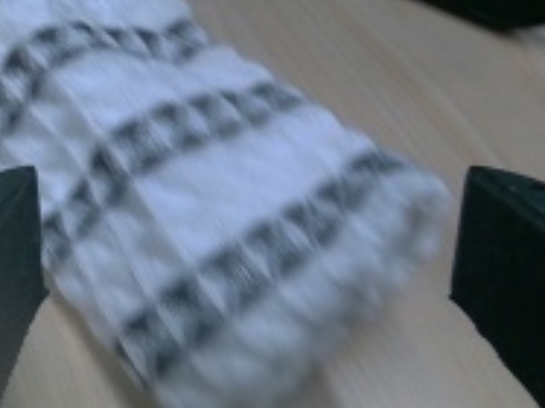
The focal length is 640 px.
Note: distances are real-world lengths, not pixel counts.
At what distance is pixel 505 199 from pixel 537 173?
0.11m

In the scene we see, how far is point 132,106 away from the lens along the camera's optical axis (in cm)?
14.6

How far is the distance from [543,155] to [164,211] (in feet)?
0.38

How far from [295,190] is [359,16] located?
9.7 cm

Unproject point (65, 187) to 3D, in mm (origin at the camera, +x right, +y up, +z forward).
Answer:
(-49, 4, 146)

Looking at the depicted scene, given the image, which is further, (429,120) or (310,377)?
(429,120)

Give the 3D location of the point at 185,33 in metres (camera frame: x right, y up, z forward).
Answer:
(-0.026, 0.050, 0.182)

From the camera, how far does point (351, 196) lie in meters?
0.14

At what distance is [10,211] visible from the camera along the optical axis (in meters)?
0.08

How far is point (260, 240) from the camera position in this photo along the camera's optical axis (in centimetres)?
13.2

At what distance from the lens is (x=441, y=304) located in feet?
0.53

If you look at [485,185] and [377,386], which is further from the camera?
[377,386]

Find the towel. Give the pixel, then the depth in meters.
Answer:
(158, 155), 0.140 meters

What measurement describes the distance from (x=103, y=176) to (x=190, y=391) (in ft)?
0.17

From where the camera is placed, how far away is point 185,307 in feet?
0.42

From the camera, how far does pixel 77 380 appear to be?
0.14 meters

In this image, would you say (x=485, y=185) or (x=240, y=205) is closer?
(x=485, y=185)

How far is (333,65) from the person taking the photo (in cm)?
19.9
